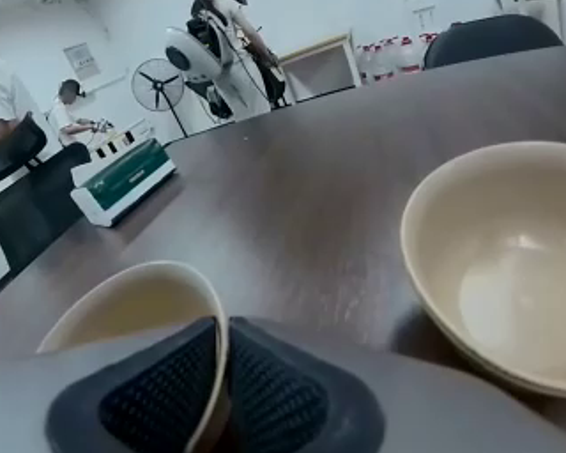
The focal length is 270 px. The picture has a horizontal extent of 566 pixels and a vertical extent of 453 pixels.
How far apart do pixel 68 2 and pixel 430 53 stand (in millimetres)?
4523

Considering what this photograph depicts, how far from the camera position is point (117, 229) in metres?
0.34

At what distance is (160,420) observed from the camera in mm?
77

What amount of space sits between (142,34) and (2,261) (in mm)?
3480

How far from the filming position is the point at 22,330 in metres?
0.21

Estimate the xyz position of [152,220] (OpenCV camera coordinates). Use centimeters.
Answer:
(-16.6, -0.5, 31.7)

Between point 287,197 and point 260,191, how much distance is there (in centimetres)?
3.9

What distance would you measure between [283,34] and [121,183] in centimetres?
303.9

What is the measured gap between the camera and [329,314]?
151 millimetres

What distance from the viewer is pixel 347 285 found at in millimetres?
161

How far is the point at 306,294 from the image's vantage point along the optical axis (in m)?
0.17

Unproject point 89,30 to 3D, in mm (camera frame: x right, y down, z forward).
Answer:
(-2714, -2792, 2555)

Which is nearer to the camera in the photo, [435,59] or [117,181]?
[117,181]

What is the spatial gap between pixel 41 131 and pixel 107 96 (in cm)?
337.1

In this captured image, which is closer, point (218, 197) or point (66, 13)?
point (218, 197)

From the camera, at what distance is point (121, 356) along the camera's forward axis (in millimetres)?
74

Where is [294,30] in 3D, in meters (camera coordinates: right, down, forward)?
(0.208, -2.126, 2.497)

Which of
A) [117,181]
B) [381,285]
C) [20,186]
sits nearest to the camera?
[381,285]

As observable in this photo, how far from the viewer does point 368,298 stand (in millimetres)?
150

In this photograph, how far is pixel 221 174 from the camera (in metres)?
0.36

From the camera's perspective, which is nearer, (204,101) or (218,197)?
(218,197)

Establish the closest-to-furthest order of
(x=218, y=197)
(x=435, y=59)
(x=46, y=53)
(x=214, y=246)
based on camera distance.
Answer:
(x=214, y=246) → (x=218, y=197) → (x=435, y=59) → (x=46, y=53)

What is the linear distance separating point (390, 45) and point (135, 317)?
2.92 m
